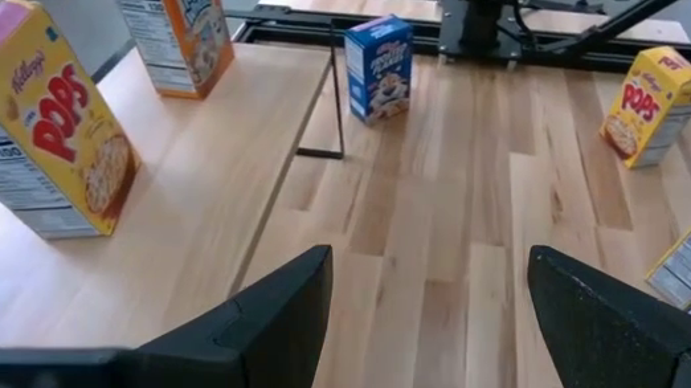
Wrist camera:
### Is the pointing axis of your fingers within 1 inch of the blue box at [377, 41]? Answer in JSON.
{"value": false}

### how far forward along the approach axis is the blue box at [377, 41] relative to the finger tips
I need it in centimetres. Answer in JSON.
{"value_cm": 42.0}

